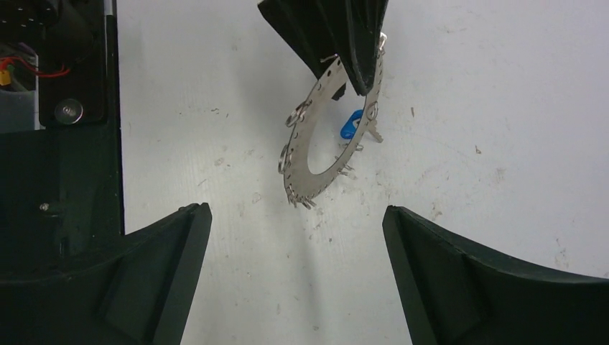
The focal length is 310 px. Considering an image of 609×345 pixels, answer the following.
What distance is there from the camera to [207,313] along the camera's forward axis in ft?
1.08

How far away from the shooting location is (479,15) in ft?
1.34

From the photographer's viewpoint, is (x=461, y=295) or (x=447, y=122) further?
(x=447, y=122)

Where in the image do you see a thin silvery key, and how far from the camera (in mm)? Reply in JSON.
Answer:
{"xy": [375, 134], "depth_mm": 370}

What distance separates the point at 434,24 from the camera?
0.40 meters

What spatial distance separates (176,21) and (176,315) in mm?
375

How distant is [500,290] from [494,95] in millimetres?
406

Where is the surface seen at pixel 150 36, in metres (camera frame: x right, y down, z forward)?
(-0.184, -0.165, 0.375)

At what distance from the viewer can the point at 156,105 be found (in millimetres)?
362

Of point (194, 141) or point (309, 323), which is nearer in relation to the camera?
point (309, 323)

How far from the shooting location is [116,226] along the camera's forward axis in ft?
1.10

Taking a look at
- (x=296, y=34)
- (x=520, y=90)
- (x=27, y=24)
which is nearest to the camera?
(x=296, y=34)

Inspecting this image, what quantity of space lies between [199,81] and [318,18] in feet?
0.71

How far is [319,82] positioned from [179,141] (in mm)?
219

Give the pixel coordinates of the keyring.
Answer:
(296, 154)

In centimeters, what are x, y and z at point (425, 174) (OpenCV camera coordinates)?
(14.7, 0.3, 37.0)

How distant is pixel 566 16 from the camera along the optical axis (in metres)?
0.42

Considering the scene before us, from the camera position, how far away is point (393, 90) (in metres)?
0.39

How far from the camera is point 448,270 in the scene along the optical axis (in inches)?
3.38
